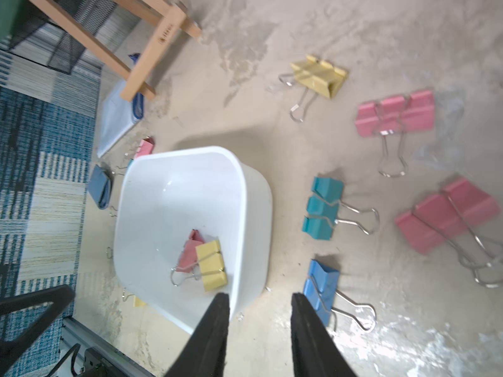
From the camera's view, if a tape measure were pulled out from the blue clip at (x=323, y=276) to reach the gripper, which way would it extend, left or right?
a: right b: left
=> b
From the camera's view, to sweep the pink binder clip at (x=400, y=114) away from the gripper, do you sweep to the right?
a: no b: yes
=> b
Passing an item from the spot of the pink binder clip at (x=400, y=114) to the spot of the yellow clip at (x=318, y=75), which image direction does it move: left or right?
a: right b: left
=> b
